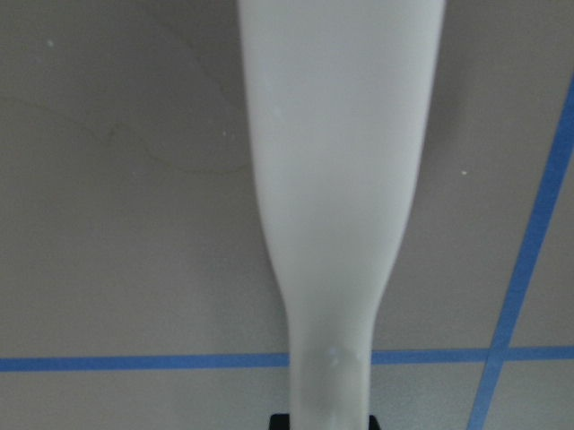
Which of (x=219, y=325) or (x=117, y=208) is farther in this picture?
(x=219, y=325)

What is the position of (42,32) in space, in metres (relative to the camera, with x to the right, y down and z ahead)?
(-0.090, -0.067, 0.152)

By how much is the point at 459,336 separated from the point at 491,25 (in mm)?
156

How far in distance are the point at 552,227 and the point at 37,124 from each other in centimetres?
23.3

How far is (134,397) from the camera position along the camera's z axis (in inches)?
9.50

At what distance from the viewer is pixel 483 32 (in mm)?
156

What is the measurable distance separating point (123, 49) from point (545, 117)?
0.171 m

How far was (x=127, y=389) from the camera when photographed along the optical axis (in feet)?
0.781

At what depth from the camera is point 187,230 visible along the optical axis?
192 mm

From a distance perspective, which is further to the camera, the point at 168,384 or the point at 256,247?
the point at 168,384

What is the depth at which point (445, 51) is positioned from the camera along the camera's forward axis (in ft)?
0.520

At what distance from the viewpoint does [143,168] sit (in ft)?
0.583

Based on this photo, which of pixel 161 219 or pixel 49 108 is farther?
pixel 161 219

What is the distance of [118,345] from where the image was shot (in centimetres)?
22.3

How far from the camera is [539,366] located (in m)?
0.238

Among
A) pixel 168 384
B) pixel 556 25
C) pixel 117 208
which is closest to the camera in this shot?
pixel 556 25

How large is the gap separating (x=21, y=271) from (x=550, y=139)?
0.249m

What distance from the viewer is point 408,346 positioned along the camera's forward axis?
0.749 ft

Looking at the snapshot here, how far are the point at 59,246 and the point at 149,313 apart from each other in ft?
0.177

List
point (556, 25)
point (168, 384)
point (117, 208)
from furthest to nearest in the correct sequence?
point (168, 384)
point (117, 208)
point (556, 25)

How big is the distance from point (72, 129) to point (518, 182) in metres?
0.193

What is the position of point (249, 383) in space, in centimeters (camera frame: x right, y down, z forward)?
(-2.2, 9.8, 23.9)

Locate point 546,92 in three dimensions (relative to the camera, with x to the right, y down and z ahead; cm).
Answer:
(10.4, -4.9, 16.7)
